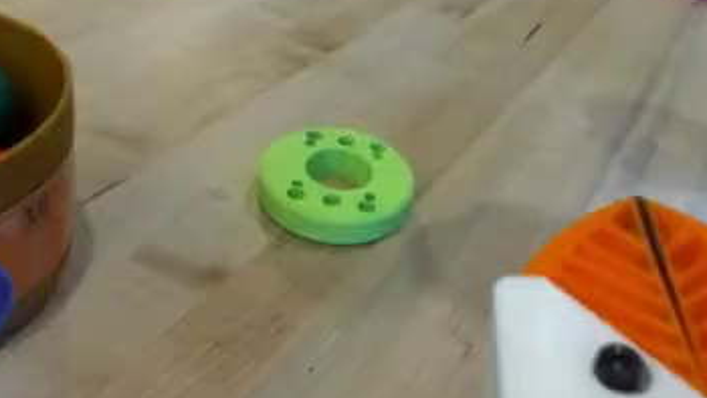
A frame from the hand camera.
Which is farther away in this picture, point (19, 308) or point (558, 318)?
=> point (19, 308)
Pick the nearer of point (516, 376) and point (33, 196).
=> point (516, 376)
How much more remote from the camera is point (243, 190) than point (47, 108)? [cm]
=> roughly 8.9 centimetres
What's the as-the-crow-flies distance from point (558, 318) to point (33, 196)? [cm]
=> roughly 23.6 centimetres
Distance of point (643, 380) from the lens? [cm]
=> roughly 10.6 centimetres
